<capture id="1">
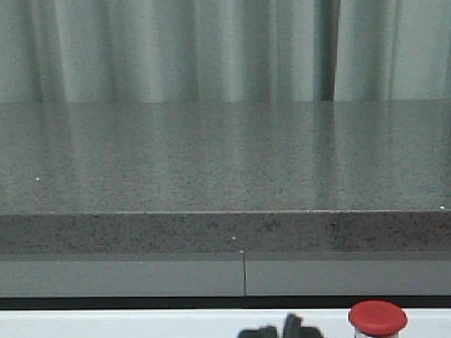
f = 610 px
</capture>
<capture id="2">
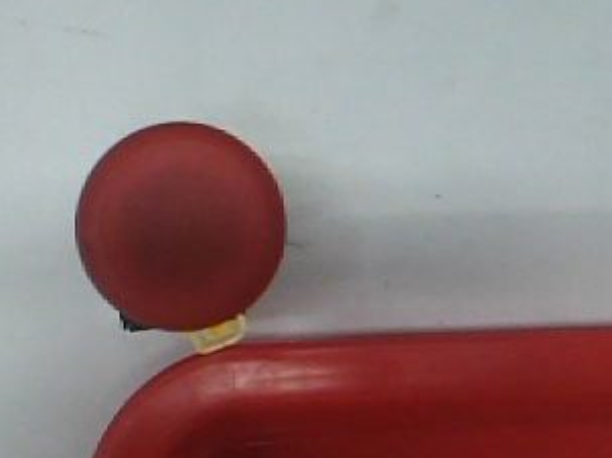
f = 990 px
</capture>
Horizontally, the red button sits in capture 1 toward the right.
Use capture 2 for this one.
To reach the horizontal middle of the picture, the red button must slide right.
